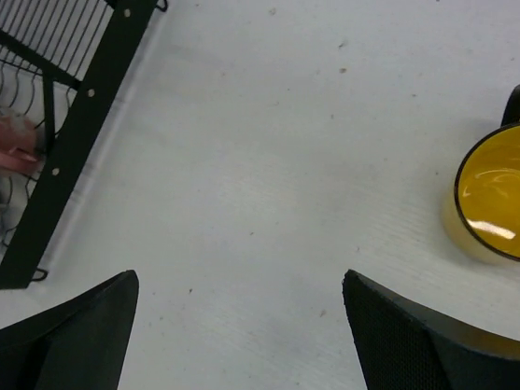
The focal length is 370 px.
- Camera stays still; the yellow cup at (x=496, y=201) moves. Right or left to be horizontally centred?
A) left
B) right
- A) left
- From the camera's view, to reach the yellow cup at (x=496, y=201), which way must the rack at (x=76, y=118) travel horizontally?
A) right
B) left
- A) right
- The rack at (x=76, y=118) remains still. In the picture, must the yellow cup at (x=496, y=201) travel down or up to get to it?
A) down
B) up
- B) up
